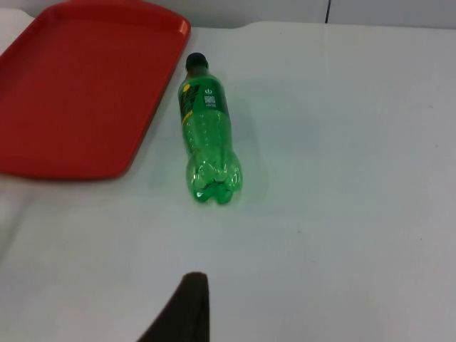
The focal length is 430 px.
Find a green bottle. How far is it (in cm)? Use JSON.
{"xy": [214, 174], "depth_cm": 45.8}
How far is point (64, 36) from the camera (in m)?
0.70
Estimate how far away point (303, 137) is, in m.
0.56
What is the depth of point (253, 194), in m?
0.50
